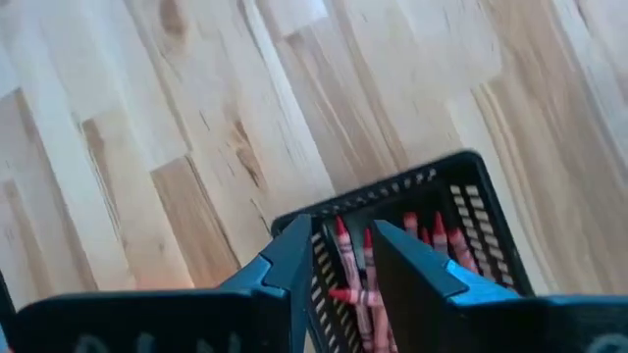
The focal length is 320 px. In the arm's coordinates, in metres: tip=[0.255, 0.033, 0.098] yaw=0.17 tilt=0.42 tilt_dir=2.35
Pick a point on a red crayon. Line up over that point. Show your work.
Red crayon: pixel (439, 236)
Going straight down, the gripper lands at: (375, 203)
Gap right in the picture ≈ 0.039 m
Gap up in the picture ≈ -0.021 m
Picture right, in the arm's axes = (cos(yaw), sin(yaw)) = (cos(0.17), sin(0.17)) = (0.986, 0.169)
Picture up, in the arm's axes = (-sin(yaw), cos(yaw)) = (-0.169, 0.986)
Move = gap right × picture right + gap up × picture up = 0.039 × (0.986, 0.169) + (-0.021) × (-0.169, 0.986) = (0.042, -0.014) m
New position = tip + move = (0.255, 0.033) + (0.042, -0.014) = (0.297, 0.019) m
Length of the move = √(0.042² + (-0.014)²) = 0.044 m
Lined up already (within 0.02 m)? 0.044 ≥ 0.02, so no
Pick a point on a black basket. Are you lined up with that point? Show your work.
Black basket: pixel (445, 186)
Going straight down, the gripper lands at: (375, 203)
Gap right in the picture ≈ 0.042 m
Gap up in the picture ≈ 0.011 m
Picture right, in the arm's axes = (cos(yaw), sin(yaw)) = (cos(0.17), sin(0.17)) = (0.986, 0.169)
Picture up, in the arm's axes = (-sin(yaw), cos(yaw)) = (-0.169, 0.986)
Move = gap right × picture right + gap up × picture up = 0.042 × (0.986, 0.169) + 0.011 × (-0.169, 0.986) = (0.040, 0.018) m
New position = tip + move = (0.255, 0.033) + (0.040, 0.018) = (0.295, 0.051) m
Length of the move = √(0.040² + 0.018²) = 0.044 m
Lined up (within 0.02 m)? 0.044 ≥ 0.02, so no
